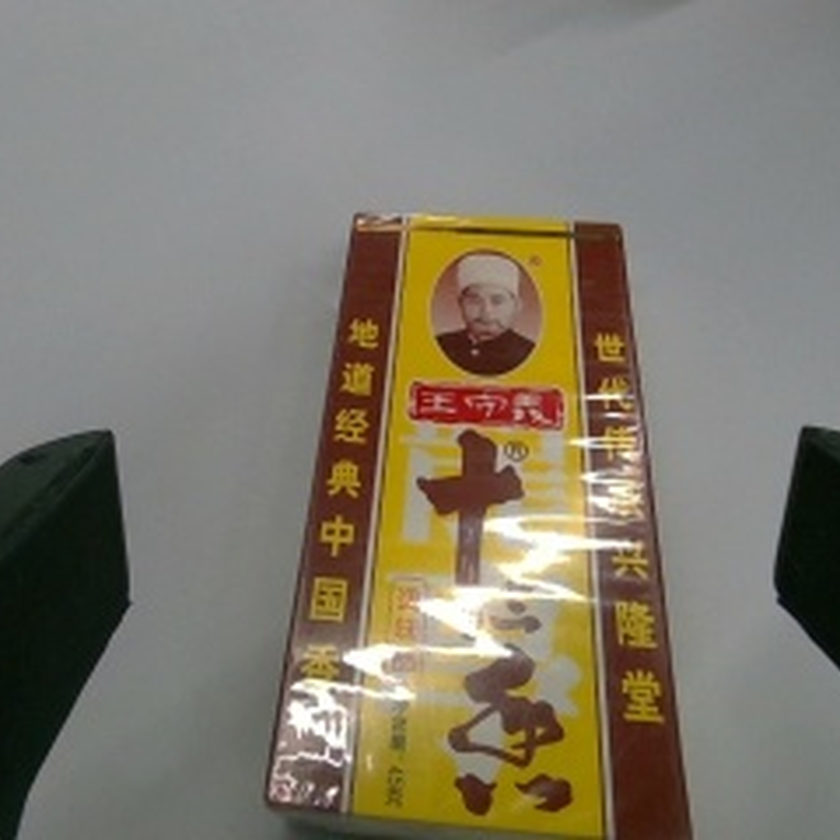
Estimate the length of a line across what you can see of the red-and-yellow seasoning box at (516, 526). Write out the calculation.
Actual size ≈ 5.6 cm
Edges: (310, 523), (653, 529)
Size in pixels = √((653 - 310)² + (529 - 523)²) = 343 px
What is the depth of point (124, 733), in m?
0.131
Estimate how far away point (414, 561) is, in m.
0.122
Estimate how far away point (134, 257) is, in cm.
19.5
